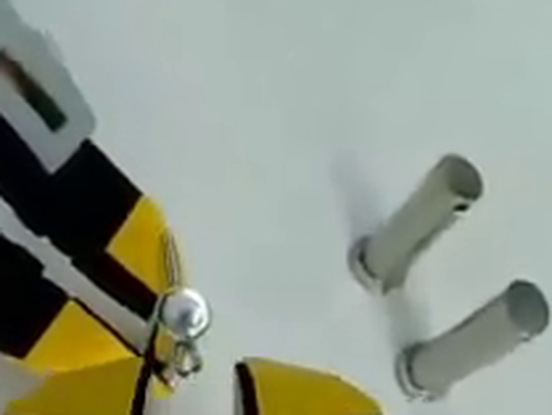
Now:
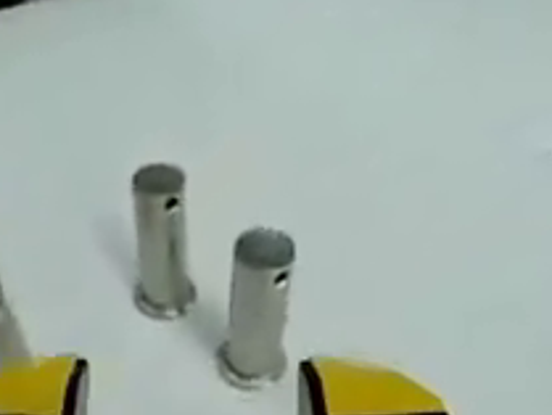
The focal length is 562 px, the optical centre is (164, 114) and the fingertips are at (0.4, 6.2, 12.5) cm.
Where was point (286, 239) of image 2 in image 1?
[544, 305]
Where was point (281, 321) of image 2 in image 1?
[487, 363]
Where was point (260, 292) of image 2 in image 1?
[496, 336]
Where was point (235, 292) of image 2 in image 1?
[474, 320]
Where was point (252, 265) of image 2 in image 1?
[509, 313]
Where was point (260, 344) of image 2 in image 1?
[450, 367]
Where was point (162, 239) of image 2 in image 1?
[424, 226]
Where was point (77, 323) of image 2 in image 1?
[278, 256]
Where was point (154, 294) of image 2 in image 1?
[374, 262]
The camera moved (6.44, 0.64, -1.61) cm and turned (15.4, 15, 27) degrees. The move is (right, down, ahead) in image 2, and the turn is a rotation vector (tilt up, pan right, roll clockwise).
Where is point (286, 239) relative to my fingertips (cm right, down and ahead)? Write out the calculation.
Same point in image 1: (544, 305)
Lens distortion: too large to triangulate
Depth by eye: about 16.5 cm
Right of the camera: about 3.7 cm
Down from the camera: about 3.8 cm
From the fingertips = (right, down, depth) - fingertips = (3.7, 3.8, 16.5) - (0.4, 6.2, 12.5) = (3.3, -2.4, 4.0) cm
Between the fingers? no
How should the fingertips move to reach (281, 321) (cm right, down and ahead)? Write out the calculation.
Same point in image 1: (487, 363)
Lens distortion: too large to triangulate
Depth by eye: about 17.3 cm
Right of the camera: about 3.8 cm
Down from the camera: about 6.8 cm
From the fingertips = (right, down, depth) - fingertips = (3.8, 6.8, 17.3) - (0.4, 6.2, 12.5) = (3.4, 0.6, 4.8) cm
Between the fingers? no
